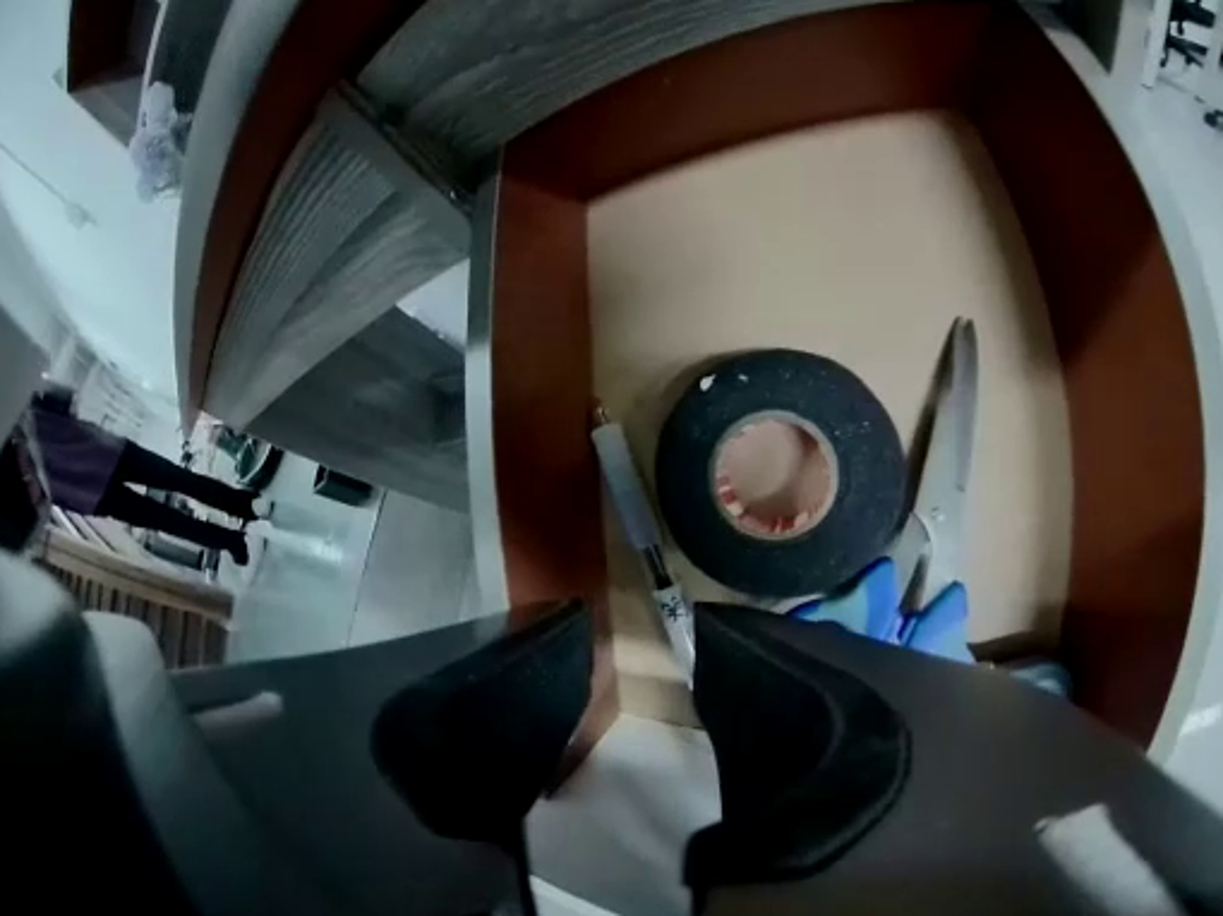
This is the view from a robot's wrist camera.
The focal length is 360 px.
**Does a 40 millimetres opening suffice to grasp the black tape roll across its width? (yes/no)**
No.

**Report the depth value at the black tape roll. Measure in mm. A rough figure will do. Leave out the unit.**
95

